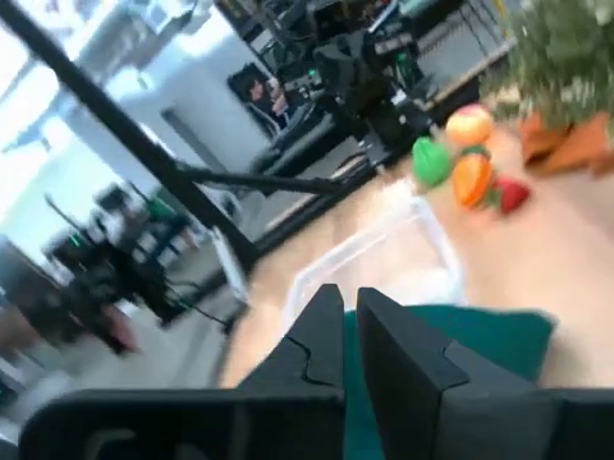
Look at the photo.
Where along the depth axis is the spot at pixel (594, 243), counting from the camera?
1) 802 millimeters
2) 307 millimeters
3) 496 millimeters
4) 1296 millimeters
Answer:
2
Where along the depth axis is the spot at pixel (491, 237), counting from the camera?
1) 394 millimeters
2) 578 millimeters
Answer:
1
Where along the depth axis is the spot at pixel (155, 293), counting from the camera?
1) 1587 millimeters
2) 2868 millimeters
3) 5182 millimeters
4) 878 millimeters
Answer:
4
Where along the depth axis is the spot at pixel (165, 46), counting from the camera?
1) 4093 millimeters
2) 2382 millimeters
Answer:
1
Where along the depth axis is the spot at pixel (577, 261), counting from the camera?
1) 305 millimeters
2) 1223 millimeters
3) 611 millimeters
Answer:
1
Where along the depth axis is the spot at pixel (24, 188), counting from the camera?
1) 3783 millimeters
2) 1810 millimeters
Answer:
1
